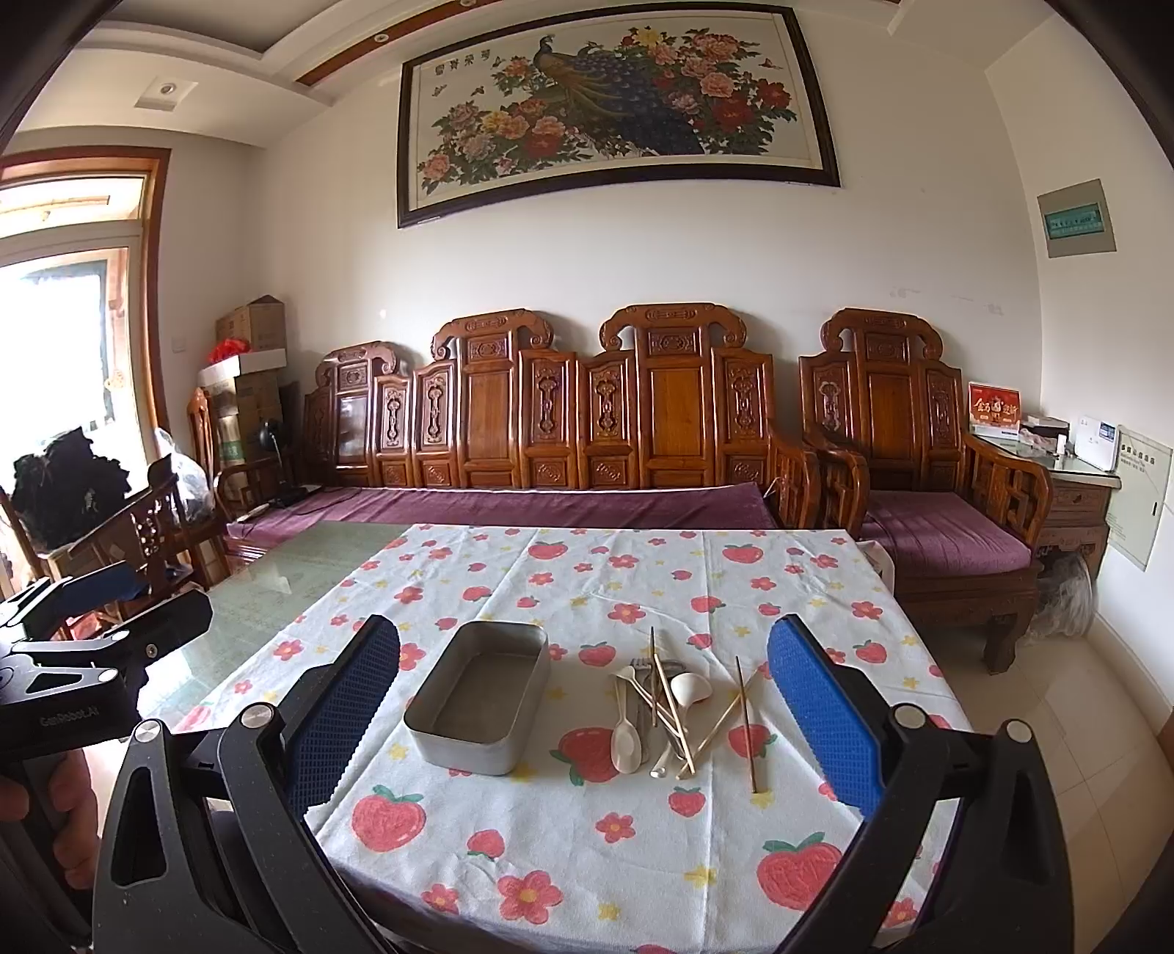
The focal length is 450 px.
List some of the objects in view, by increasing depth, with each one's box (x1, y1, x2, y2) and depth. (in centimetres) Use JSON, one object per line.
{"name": "floral tablecloth", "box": [179, 524, 968, 954], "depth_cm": 30.4}
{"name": "white spoon", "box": [611, 682, 642, 774], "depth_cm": 41.2}
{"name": "white spoon", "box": [649, 672, 712, 779], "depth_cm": 47.2}
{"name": "purple seat cushion", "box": [861, 491, 1032, 580], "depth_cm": 95.5}
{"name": "wooden armchair", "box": [799, 309, 1052, 672], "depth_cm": 102.0}
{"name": "purple seat cushion", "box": [228, 483, 776, 550], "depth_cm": 131.9}
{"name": "carved wooden sofa", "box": [302, 304, 820, 527], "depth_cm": 152.5}
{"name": "cardboard box", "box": [207, 371, 283, 465], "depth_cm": 161.7}
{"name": "cardboard box", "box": [197, 349, 287, 388], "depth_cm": 162.5}
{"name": "cardboard box", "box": [215, 295, 286, 351], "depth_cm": 173.3}

